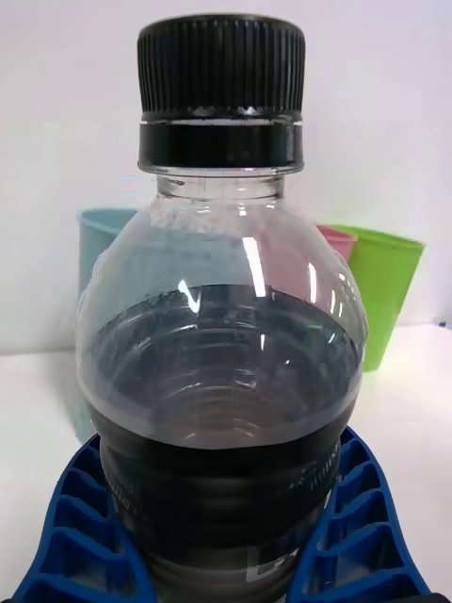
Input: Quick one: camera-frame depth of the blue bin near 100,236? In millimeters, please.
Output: Estimated at 285 mm.
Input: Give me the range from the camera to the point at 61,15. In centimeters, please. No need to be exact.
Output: The point at 61,15 sits about 39 cm away.
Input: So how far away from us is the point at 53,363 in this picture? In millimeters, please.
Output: About 498 mm.
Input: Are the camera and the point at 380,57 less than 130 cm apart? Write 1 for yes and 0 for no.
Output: 1
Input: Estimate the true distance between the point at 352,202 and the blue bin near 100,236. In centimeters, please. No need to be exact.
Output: Just about 53 cm.
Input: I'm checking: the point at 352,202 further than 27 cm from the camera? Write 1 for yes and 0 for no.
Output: 1
